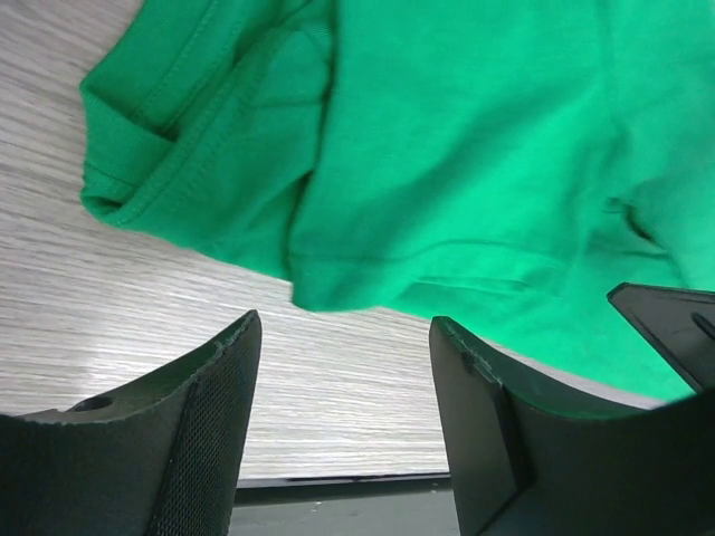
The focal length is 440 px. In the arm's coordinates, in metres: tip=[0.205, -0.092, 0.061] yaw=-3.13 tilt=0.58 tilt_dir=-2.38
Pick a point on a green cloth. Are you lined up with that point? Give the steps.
Green cloth: pixel (485, 162)
Spot straight below the gripper: (309, 276)
Gap right in the picture ≈ 0.092 m
Gap up in the picture ≈ 0.036 m
Picture right, in the arm's axes = (cos(yaw), sin(yaw)) = (cos(-3.13), sin(-3.13)) = (-1.000, -0.012)
Picture up, in the arm's axes = (-sin(yaw), cos(yaw)) = (0.012, -1.000)
Move = gap right * picture right + gap up * picture up = 0.092 * (-1.000, -0.012) + 0.036 * (0.012, -1.000) = (-0.092, -0.037) m
New position = tip + move = (0.205, -0.092) + (-0.092, -0.037) = (0.113, -0.129) m
Distance to move = sqrt((-0.092)^2 + (-0.037)^2) = 0.099 m
Lined up (within 0.02 m)? 0.099 >= 0.02, so no
